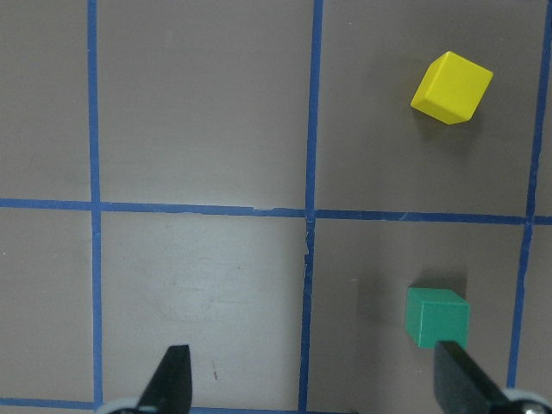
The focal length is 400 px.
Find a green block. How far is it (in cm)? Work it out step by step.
Position in the image: (437, 316)
Edges: (405, 316), (468, 321)
Size in the image = √((468 - 405)² + (321 - 316)²) = 63 px
True size ≈ 6.4 cm
Distance from the camera = focal length × true size / size in the image = 400 × 6.4 / 63 = 40.6 cm
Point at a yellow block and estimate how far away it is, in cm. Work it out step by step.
Position in the image: (450, 87)
Edges: (424, 76), (479, 103)
Size in the image = √((479 - 424)² + (103 - 76)²) = 61 px
True size ≈ 6.0 cm
Distance from the camera = focal length × true size / size in the image = 400 × 6.0 / 61 = 39.3 cm
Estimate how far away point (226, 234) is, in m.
0.449
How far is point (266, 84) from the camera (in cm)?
43.0
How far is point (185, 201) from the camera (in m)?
0.446
